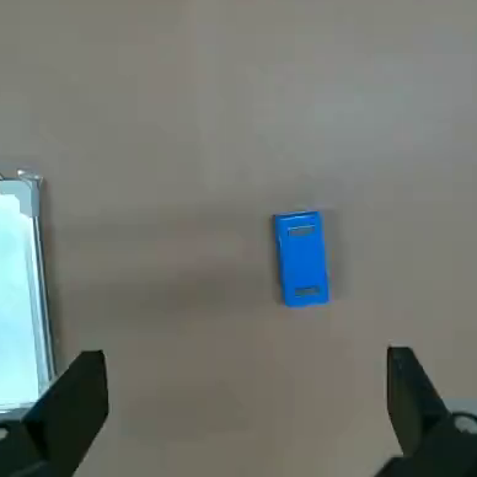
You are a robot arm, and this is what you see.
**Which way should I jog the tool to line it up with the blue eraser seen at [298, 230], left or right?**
Should be right.

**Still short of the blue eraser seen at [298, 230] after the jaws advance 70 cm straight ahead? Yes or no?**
No

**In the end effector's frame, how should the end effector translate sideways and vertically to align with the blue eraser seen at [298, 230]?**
Move 3.1 cm to the right and 4.4 cm down.

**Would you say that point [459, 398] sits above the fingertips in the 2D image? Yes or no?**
No.

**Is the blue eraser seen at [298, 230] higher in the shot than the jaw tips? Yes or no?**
Yes.

